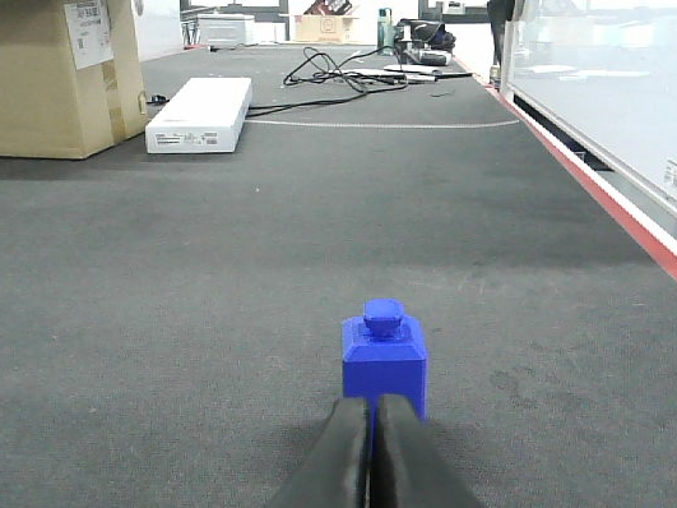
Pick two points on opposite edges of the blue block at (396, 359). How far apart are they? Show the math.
True size ≈ 4.6 cm
Edge pixels: (342, 359), (427, 359)
Apparent size = 427 - 342 = 85 px
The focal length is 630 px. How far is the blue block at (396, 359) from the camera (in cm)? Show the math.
Distance from the camera = focal length · true size / apparent size = 630 · 4.6 / 85 = 34.1 cm
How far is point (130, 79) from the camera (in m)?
1.129
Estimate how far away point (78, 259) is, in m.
0.635
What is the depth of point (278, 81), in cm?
192.2
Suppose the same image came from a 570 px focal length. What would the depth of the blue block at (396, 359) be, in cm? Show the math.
Distance from the camera = focal length · true size / apparent size = 570 · 4.6 / 85 = 30.8 cm
